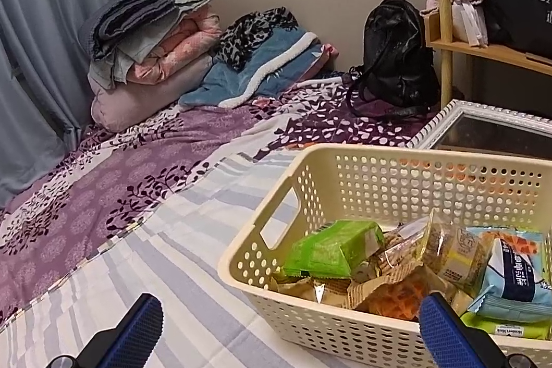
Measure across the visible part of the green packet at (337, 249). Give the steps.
True size ≈ 7.7 cm
Edges: (290, 249), (379, 249)
Size in pixels = 379 − 290 = 89 px
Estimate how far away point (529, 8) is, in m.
0.396
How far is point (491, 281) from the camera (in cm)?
19.4
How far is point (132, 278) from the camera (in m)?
0.432
